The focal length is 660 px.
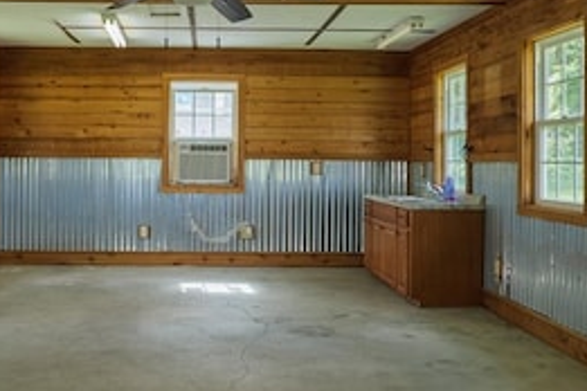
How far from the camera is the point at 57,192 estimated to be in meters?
7.56

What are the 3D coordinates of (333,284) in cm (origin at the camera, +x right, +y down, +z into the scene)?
(37, 89, 692)

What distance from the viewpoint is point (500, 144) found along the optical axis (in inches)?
225

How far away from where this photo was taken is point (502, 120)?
5.65 m

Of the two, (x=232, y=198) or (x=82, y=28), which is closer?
(x=82, y=28)

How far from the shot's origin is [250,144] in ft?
25.7

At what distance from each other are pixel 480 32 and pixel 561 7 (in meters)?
1.37

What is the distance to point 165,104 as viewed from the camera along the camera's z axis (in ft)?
25.1

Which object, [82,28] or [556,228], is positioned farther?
[82,28]

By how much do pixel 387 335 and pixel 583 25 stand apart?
8.14ft

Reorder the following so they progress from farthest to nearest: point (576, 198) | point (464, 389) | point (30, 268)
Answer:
point (30, 268) > point (576, 198) > point (464, 389)

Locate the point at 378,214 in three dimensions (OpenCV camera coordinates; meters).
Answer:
(0.85, 0.18, 7.09)

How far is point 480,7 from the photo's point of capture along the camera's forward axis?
5721 mm

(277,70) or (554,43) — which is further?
(277,70)

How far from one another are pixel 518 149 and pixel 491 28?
1.17 m

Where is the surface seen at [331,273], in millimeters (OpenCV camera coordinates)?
(387, 856, 7586)

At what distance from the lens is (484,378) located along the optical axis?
4.09 meters

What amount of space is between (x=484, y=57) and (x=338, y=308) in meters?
2.55

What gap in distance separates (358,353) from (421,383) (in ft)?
2.01

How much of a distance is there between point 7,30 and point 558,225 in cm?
527

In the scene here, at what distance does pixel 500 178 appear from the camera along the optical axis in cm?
574

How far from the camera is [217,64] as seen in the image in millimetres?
7675

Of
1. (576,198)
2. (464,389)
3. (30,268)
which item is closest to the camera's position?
(464,389)
